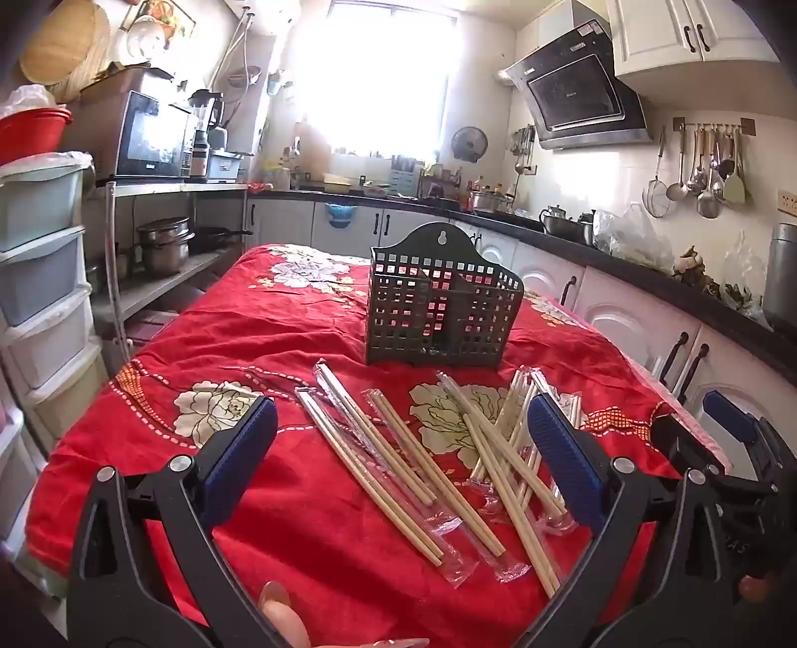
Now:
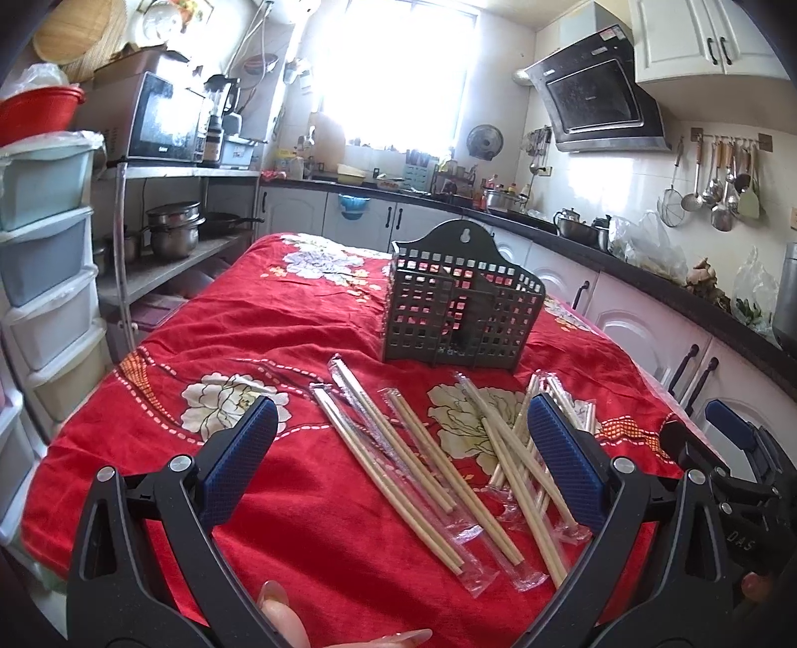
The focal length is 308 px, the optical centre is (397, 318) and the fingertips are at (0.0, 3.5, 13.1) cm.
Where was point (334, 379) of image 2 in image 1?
[319, 383]
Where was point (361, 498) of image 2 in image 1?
[343, 493]
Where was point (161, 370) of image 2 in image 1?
[154, 380]
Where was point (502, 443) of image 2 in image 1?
[483, 438]
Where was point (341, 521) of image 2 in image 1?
[321, 514]
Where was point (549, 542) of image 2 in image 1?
[531, 533]
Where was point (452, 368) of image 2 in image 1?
[434, 367]
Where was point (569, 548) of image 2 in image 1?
[552, 539]
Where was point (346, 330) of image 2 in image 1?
[331, 335]
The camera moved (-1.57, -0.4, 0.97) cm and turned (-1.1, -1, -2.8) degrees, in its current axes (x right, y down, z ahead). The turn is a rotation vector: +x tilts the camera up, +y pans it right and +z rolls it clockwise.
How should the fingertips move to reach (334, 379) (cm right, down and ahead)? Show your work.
In image 1: (319, 383)
Lens distortion: too large to triangulate
Estimated depth ≈ 29.0 cm
Right of the camera ≈ -6.1 cm
Down from the camera ≈ 6.0 cm
Offset = (right, down, depth) − fingertips = (-6.1, 6.0, 29.0) − (0.0, 3.5, 13.1) = (-6.1, 2.5, 15.9) cm
Between the fingers? no
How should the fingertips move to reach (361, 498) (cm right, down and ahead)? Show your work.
In image 1: (343, 493)
Lens distortion: too large to triangulate
Estimated depth ≈ 16.7 cm
Right of the camera ≈ -2.2 cm
Down from the camera ≈ 11.2 cm
Offset = (right, down, depth) − fingertips = (-2.2, 11.2, 16.7) − (0.0, 3.5, 13.1) = (-2.2, 7.7, 3.6) cm
Between the fingers? no
